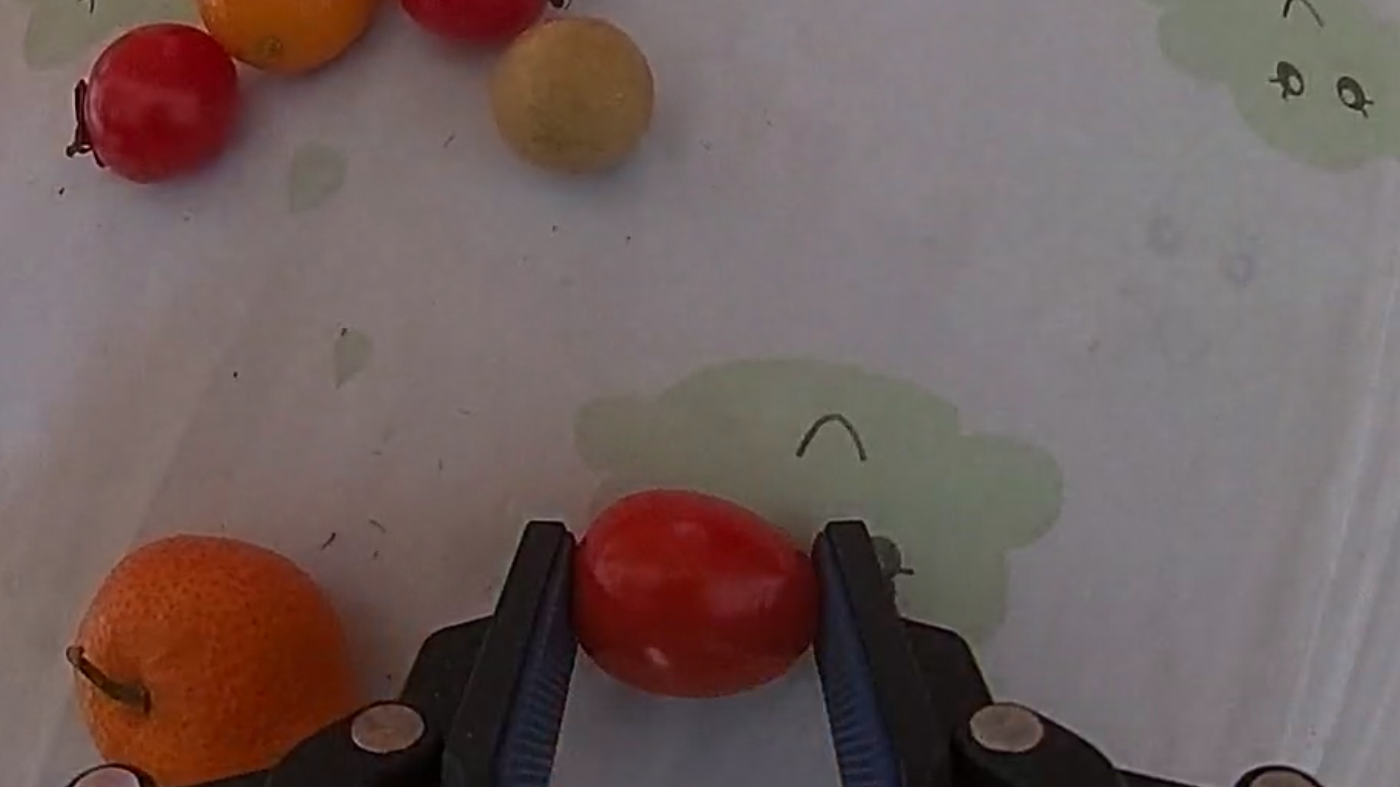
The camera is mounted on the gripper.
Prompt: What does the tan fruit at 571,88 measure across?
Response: About 23 millimeters

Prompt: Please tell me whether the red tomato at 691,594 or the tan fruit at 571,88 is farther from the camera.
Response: The tan fruit

